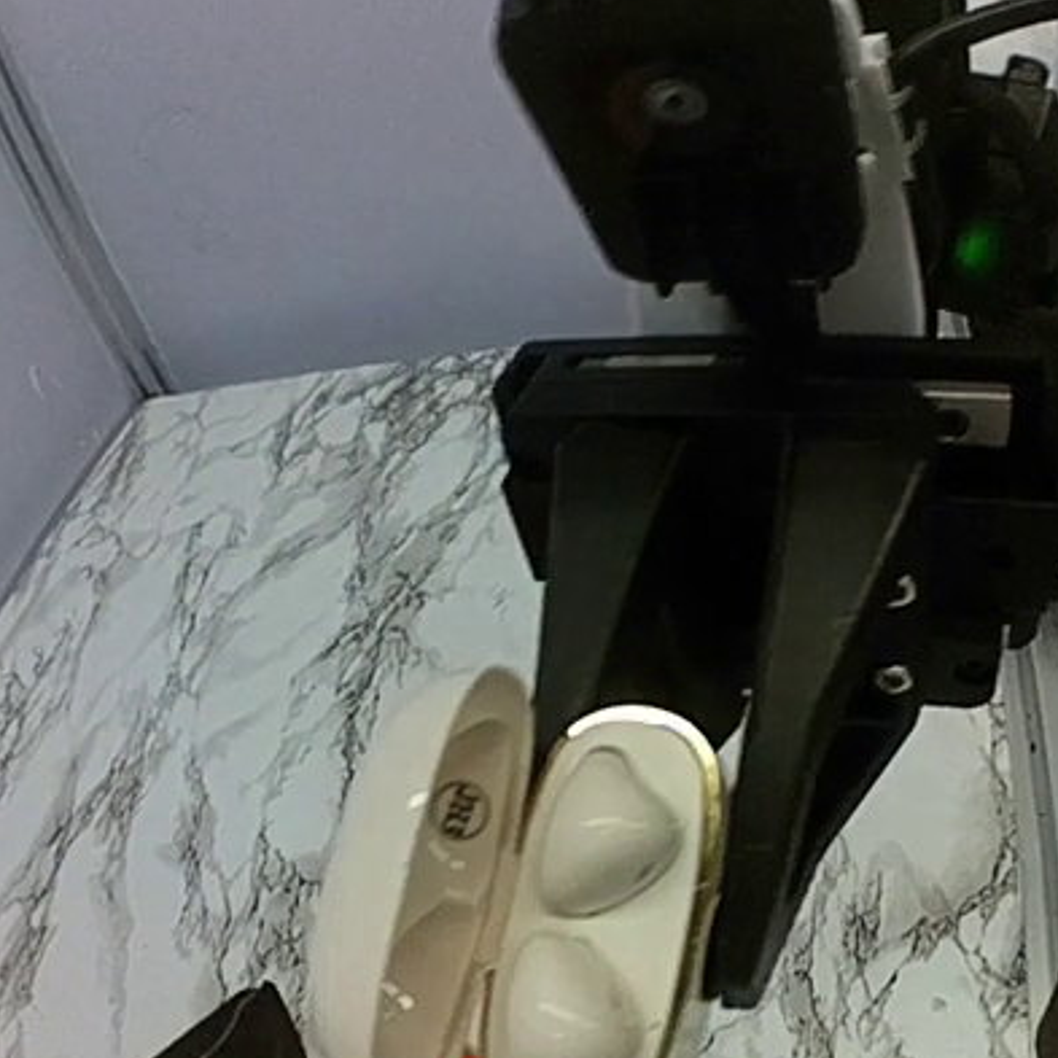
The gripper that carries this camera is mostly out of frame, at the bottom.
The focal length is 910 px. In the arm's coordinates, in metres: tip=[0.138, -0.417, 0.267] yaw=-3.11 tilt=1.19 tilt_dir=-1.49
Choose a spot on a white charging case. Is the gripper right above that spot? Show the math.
White charging case: pixel (432, 911)
Where the gripper would land: (668, 1052)
Offset right in the picture ≈ -0.024 m
Offset up in the picture ≈ 0.013 m
Picture right, in the arm's axes = (cos(yaw), sin(yaw)) = (cos(-3.11), sin(-3.11)) = (-1.000, -0.032)
Picture up, in the arm's axes = (-sin(yaw), cos(yaw)) = (0.032, -1.000)
Move = offset right * picture right + offset up * picture up = -0.024 * (-1.000, -0.032) + 0.013 * (0.032, -1.000) = (0.024, -0.012) m
Goal = tip + move = (0.138, -0.417) + (0.024, -0.012) = (0.162, -0.429) m
Distance to move = sqrt(0.024^2 + (-0.012)^2) = 0.027 m
Lined up (within 0.02 m)? 0.027 >= 0.02, so no
